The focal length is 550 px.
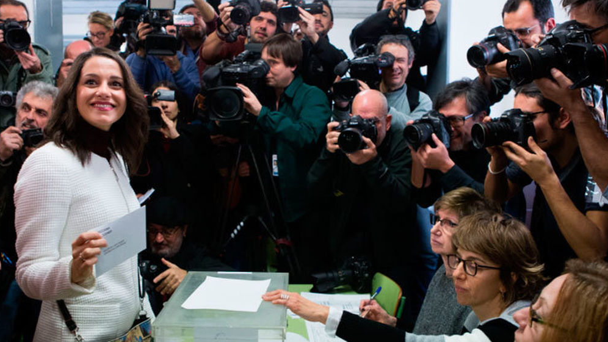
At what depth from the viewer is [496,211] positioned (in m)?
1.65

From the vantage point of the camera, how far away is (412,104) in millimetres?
2952

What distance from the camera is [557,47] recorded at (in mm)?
1410

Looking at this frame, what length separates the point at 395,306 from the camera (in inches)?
71.9

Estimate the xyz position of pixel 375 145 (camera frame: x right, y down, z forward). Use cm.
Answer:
(30, -10, 230)

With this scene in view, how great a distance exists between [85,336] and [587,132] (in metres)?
1.39

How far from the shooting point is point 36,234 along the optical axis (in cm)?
136

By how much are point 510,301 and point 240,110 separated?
143 cm

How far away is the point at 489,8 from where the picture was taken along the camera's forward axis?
3273mm

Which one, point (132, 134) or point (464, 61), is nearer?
point (132, 134)

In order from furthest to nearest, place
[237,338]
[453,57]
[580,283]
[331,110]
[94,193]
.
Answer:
[453,57] → [331,110] → [94,193] → [237,338] → [580,283]

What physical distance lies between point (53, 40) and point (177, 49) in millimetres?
1728

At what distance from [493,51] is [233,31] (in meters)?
1.55

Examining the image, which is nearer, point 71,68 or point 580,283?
point 580,283

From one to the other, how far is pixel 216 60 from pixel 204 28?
0.19 metres

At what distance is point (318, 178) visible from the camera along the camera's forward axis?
245 centimetres

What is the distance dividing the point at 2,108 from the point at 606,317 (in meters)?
2.56

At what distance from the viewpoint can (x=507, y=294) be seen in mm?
1407

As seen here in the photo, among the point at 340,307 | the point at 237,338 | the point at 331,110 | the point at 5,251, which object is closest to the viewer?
the point at 237,338

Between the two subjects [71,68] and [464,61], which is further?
[464,61]

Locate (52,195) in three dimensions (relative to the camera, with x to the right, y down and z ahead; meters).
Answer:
(-0.64, 0.06, 1.38)

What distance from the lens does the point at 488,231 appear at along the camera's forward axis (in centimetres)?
142

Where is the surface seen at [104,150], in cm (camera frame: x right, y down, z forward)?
(-58, -6, 160)
